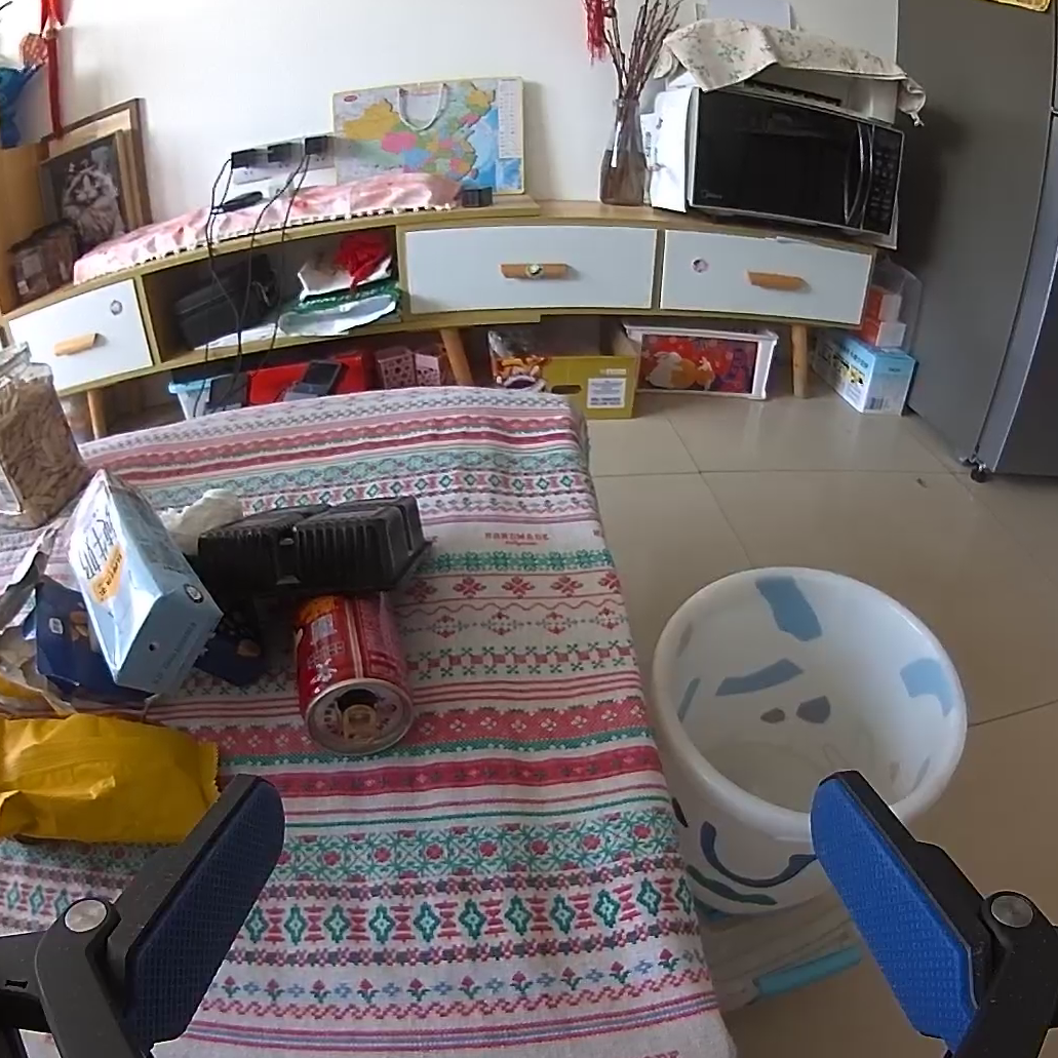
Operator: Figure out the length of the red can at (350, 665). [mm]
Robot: 72 mm
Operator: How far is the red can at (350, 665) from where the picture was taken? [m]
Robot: 0.245 m
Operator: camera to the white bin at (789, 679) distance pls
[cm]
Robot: 43.8 cm
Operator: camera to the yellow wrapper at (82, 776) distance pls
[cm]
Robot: 20.2 cm
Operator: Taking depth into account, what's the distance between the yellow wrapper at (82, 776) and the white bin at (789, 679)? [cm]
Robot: 43.9 cm
